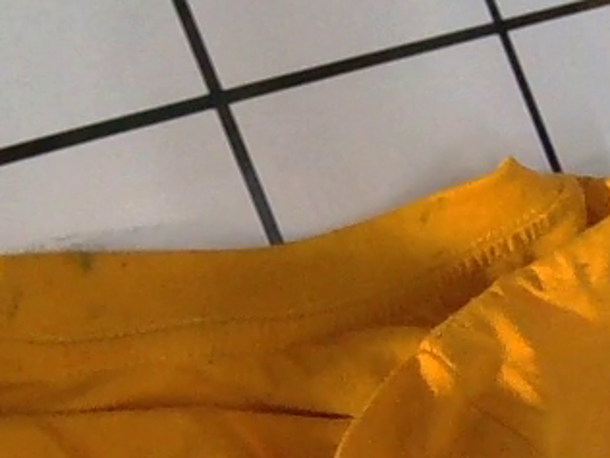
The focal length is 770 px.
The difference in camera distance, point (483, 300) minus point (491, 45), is -5.4 centimetres.
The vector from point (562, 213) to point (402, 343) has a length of 6.6 centimetres.
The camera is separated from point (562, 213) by 22.3 centimetres.
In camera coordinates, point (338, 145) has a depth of 21.4 centimetres.
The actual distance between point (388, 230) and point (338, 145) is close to 2.7 centimetres.
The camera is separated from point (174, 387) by 17.4 centimetres.
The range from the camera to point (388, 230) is 20.7 centimetres.
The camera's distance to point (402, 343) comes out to 19.6 centimetres.
